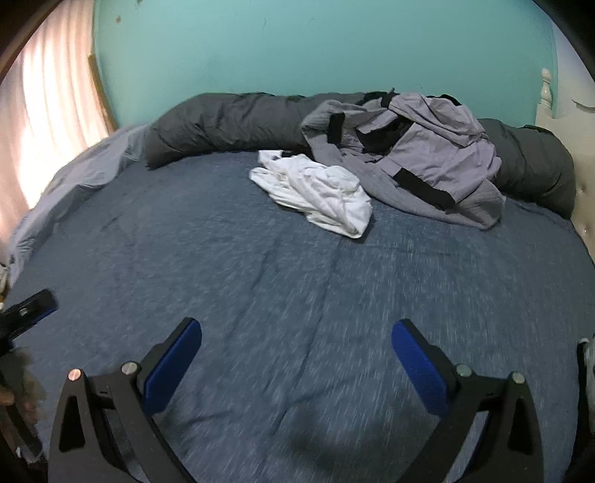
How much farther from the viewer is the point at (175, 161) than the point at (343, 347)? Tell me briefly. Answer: It's 51.3 cm deeper.
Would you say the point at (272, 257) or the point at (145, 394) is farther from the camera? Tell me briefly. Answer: the point at (272, 257)
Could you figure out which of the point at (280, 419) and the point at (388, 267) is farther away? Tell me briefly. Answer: That would be the point at (388, 267).
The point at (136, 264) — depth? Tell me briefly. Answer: 39.8 cm, roughly.
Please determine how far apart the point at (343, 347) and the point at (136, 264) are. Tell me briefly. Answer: I'd say 43.0 cm.
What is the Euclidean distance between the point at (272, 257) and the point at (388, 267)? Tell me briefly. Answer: Somewhere around 19.9 cm.
